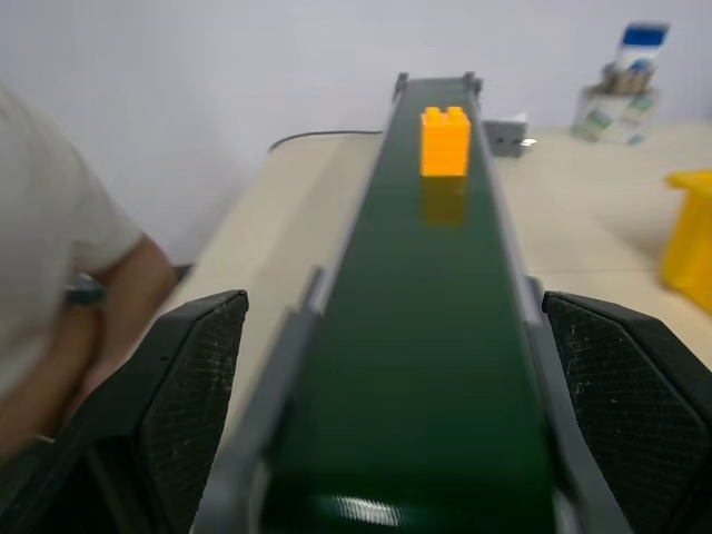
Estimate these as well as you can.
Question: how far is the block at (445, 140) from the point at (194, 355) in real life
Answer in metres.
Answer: 0.239 m

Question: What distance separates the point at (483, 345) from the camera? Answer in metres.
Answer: 0.150 m

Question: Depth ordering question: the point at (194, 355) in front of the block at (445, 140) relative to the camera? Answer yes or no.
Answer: yes

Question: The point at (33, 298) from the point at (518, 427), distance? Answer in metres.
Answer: 0.614 m

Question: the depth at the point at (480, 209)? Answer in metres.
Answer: 0.242 m

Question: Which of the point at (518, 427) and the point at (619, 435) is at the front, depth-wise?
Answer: the point at (619, 435)

